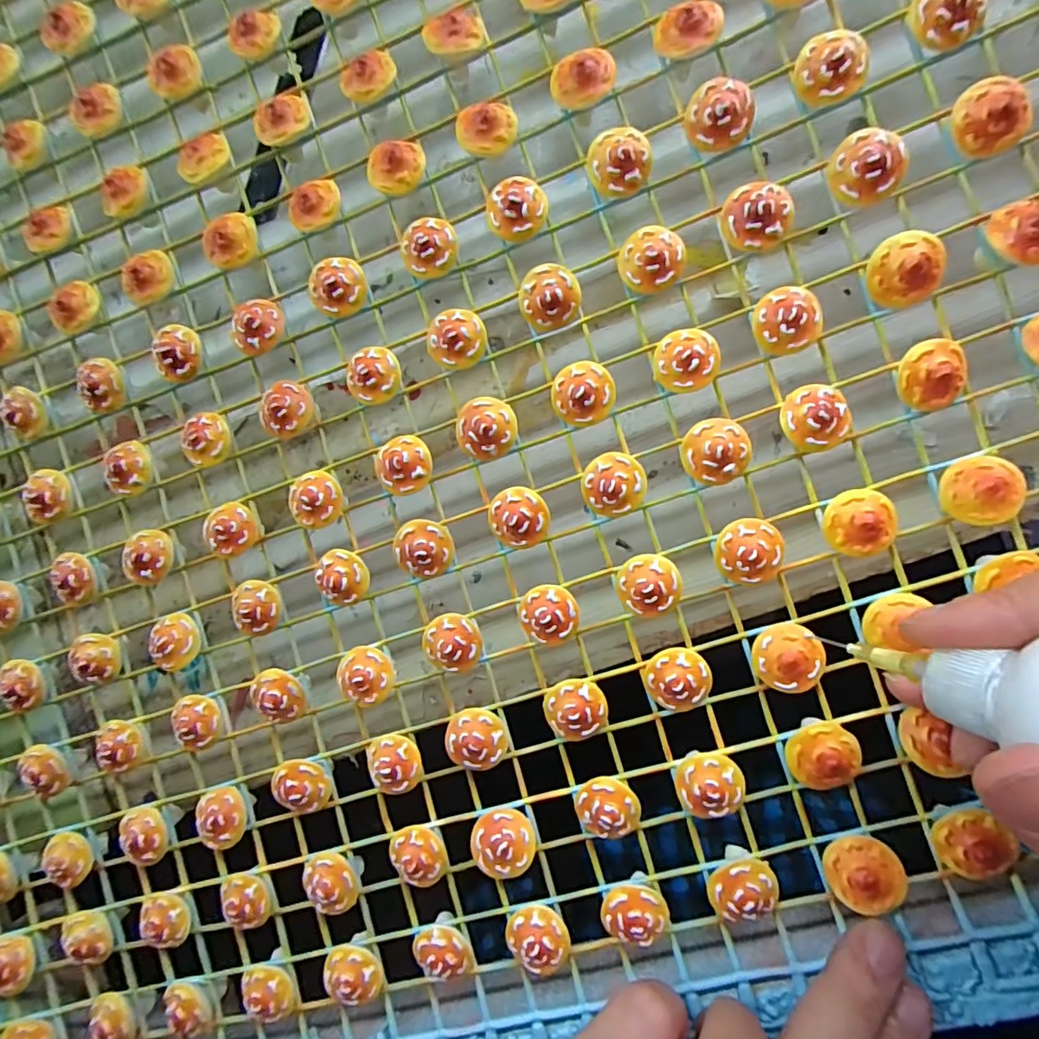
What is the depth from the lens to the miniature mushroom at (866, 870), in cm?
15.4
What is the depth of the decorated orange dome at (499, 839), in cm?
17.2
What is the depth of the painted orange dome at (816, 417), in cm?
16.0
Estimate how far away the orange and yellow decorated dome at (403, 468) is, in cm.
17.7
